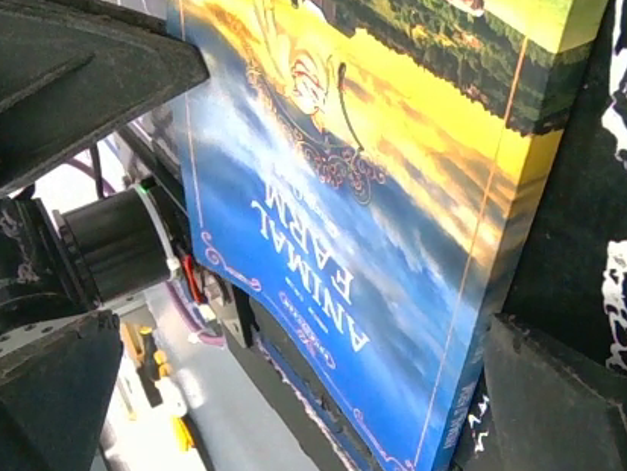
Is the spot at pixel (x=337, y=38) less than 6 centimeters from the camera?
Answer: no
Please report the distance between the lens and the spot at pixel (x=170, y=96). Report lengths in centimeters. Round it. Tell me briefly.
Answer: From where the picture was taken, the spot at pixel (x=170, y=96) is about 22 centimeters away.
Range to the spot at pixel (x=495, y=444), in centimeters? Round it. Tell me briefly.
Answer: From the viewpoint of this photo, the spot at pixel (x=495, y=444) is 17 centimeters away.
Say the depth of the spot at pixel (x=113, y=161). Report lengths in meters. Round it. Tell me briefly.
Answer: The camera is separated from the spot at pixel (x=113, y=161) by 0.54 meters.
